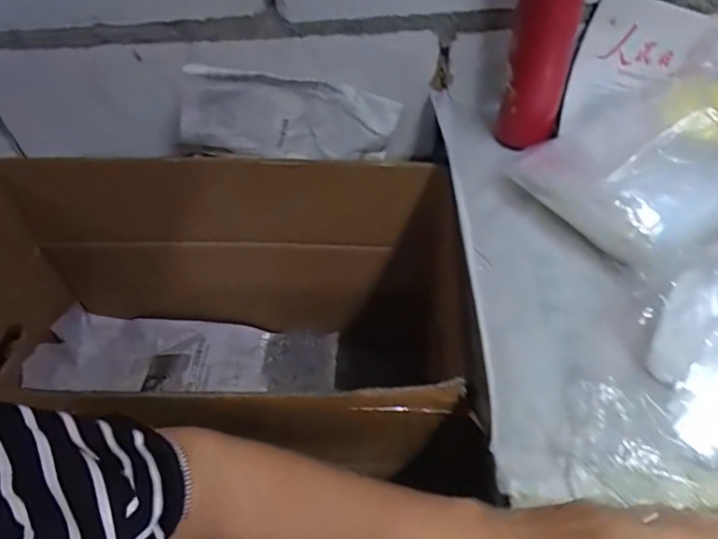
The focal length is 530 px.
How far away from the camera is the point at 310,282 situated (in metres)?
0.872

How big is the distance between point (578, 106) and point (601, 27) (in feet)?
0.326

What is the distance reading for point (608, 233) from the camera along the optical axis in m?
0.488

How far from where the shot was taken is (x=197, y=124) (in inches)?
25.89

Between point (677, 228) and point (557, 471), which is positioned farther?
point (677, 228)

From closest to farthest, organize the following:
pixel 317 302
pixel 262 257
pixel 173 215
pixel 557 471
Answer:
1. pixel 557 471
2. pixel 173 215
3. pixel 262 257
4. pixel 317 302

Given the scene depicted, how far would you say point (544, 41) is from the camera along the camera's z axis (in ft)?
1.801

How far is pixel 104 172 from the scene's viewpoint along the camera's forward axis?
0.645m

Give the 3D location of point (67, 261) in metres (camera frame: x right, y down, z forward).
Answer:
(-0.443, -0.012, 0.800)

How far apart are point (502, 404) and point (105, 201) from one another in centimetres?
56.9

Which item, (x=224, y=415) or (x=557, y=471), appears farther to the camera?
(x=224, y=415)

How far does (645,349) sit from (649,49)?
1.316 ft

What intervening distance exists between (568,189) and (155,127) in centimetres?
61.8

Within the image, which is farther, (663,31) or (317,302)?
(317,302)

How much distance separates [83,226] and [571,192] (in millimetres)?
637

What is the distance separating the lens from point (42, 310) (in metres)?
0.872

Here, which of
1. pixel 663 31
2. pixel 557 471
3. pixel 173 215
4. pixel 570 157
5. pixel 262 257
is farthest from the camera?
pixel 262 257

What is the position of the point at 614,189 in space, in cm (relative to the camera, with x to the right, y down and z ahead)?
(23.5, -7.3, 48.5)

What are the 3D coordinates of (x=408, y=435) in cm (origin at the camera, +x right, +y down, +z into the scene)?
(4.6, 15.4, 48.9)

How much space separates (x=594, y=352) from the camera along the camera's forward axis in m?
0.437

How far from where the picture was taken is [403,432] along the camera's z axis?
484 millimetres

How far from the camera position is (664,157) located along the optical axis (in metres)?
0.472

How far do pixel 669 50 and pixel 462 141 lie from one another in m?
0.270
